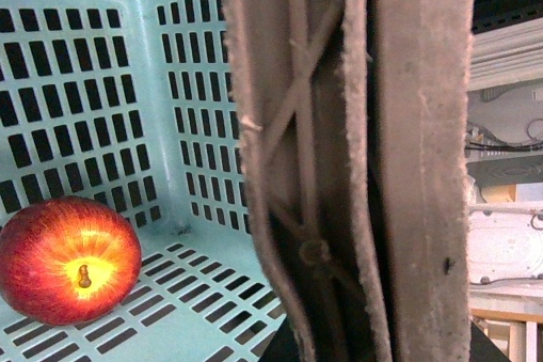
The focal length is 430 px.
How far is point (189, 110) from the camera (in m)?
0.325
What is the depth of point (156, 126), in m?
0.340
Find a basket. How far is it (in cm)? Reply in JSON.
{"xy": [111, 110], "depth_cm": 31.4}
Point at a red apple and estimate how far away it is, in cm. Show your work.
Location: (66, 257)
Endpoints: (66, 197), (66, 324)
Span in the image = 324 - 197 = 127 px
Physical span: about 7.5 cm
Distance from the camera = focal length * physical span / span in the image = 430 * 7.5 / 127 = 25.4 cm
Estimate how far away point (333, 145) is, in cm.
7.5
